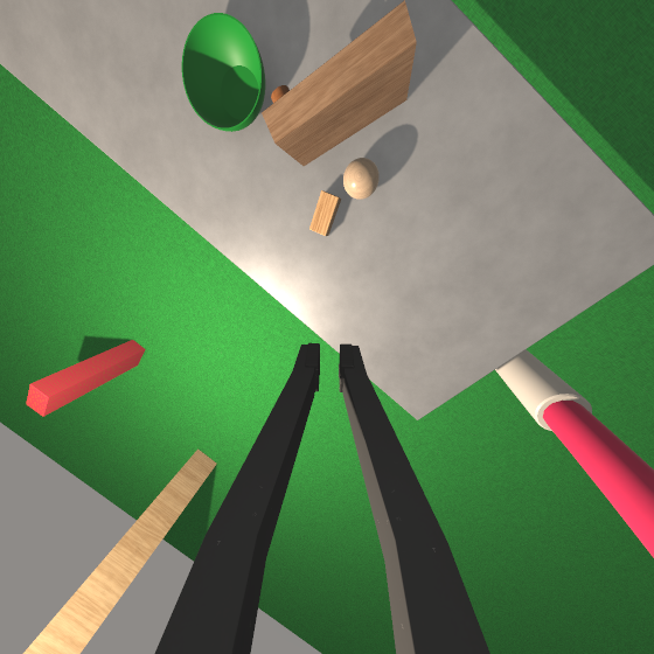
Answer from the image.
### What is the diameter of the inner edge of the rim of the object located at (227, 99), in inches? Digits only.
4.9

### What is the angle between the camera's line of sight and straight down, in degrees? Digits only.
25

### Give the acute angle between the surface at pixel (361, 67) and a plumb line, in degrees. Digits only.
90

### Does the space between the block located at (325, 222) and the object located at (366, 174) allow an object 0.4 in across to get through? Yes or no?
Yes

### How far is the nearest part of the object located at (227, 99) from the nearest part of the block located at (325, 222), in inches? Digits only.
5.7

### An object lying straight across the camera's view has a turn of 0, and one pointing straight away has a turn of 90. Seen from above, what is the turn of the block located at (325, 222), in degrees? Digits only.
69

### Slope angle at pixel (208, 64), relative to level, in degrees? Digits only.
54

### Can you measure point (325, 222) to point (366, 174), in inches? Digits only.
3.9

